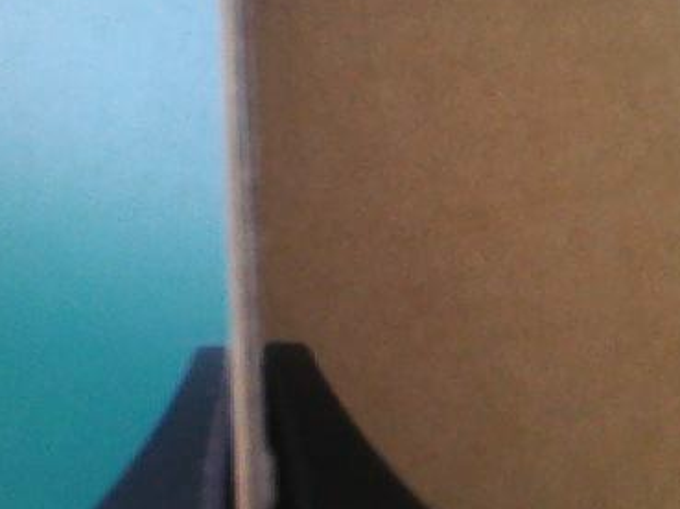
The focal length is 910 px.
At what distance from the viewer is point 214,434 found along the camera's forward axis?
0.09 m

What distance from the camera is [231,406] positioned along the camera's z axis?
0.10 m

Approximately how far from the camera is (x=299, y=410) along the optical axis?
9.8 cm

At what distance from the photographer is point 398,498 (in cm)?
8.4

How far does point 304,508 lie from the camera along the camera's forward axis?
82 millimetres

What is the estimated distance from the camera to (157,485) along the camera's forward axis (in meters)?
0.08
